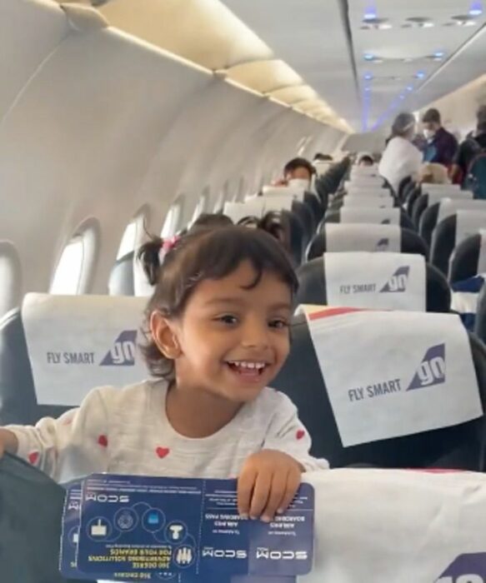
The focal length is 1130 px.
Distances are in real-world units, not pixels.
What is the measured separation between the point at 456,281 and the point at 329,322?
82.3 inches

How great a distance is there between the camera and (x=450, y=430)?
249 centimetres

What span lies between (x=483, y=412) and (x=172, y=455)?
86cm

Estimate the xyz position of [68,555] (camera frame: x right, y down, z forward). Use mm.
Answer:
(-186, 282, 1209)

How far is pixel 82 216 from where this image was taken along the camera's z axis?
530 centimetres

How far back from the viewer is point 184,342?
1.93 meters

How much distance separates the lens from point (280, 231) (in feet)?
7.88

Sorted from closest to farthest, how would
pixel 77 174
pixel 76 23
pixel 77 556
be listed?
pixel 77 556 → pixel 76 23 → pixel 77 174

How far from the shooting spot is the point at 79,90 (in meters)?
4.41

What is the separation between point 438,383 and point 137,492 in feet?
4.49

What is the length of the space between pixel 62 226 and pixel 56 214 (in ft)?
0.57

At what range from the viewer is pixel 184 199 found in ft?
28.3

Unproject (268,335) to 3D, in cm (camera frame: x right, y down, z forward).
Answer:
(4, 7, 184)

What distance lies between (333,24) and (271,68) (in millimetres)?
4322

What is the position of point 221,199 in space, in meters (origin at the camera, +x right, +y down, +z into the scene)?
(-0.22, -0.91, 11.24)

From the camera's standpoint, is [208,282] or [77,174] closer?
[208,282]

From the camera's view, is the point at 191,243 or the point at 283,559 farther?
the point at 191,243

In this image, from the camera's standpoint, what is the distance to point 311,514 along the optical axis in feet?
4.04

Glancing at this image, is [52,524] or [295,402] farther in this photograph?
[295,402]

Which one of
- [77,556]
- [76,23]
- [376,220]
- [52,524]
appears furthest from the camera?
[376,220]

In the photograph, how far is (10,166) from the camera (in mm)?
4035

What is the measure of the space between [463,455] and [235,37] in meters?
4.92

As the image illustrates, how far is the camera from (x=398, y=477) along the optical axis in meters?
1.26
